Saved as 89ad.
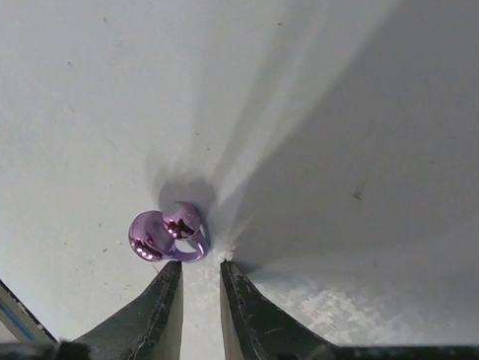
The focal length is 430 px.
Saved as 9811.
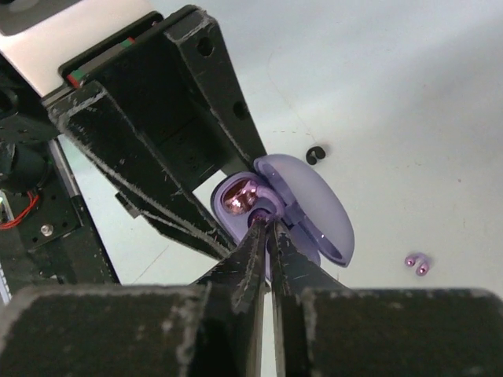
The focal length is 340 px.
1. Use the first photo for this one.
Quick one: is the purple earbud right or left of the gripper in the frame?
left
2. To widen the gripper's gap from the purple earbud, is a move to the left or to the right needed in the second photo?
left
